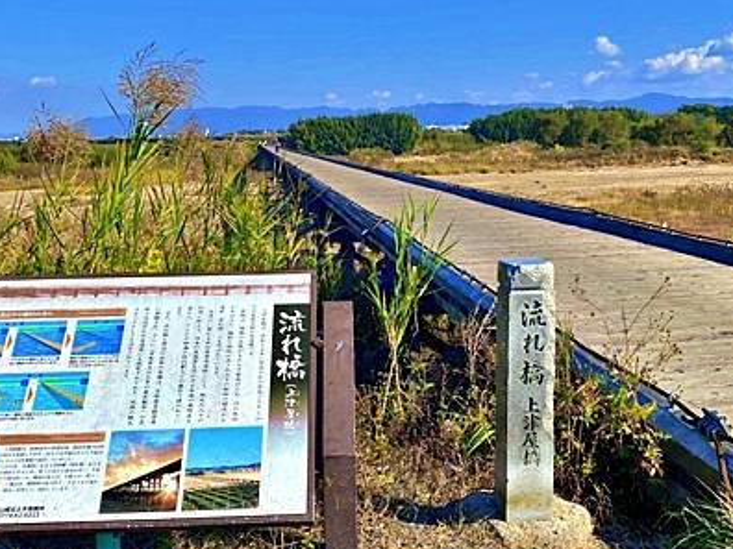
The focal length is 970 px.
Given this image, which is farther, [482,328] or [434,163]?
[434,163]

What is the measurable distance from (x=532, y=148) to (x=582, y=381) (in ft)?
232

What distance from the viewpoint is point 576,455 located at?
4.08 m

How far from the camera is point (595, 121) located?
75.4 metres

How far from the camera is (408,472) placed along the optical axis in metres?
4.29

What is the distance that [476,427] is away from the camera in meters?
4.41

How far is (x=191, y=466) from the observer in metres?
2.74

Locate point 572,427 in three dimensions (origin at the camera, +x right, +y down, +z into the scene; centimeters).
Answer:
(87, 65, 411)

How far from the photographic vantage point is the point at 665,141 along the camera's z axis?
67055mm

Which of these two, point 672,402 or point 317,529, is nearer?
point 317,529

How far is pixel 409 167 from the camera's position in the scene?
2064 inches

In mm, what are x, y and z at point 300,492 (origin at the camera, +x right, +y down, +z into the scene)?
(-184, 613, 2713)

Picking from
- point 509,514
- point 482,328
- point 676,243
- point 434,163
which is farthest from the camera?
point 434,163

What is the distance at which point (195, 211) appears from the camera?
5896mm

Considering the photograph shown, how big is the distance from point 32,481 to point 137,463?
30 centimetres

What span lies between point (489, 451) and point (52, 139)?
3053 millimetres

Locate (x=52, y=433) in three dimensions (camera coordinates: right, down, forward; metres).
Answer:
(-0.91, 0.46, 2.83)

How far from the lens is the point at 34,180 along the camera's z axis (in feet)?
20.4

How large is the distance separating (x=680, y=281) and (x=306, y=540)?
18.4 ft

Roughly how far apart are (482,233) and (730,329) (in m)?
5.69

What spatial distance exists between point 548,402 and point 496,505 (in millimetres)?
455

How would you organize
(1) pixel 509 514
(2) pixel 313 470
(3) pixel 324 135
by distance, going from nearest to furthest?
1. (2) pixel 313 470
2. (1) pixel 509 514
3. (3) pixel 324 135

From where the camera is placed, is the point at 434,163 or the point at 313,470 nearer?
the point at 313,470
